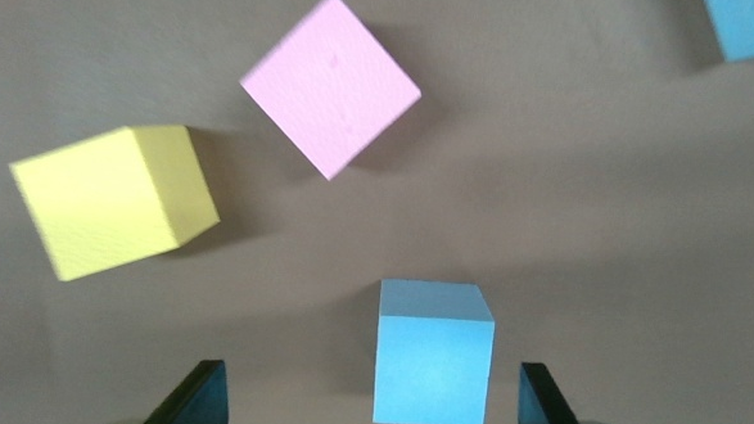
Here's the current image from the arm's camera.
Prompt: In top-left-origin pixel coordinates, is the y of the pink block at (329, 86) minus the y of the yellow cube at (118, 197) positive or negative?
Response: Negative

Prompt: Should I tell a person facing the camera to turn to their right from the pink block at (329, 86) to find the yellow cube at (118, 197)?
Response: Yes

Prompt: Which way should a wrist camera swing, left or right, to re-center its view from the yellow cube at (118, 197) to the pink block at (329, 86)?
Response: Right

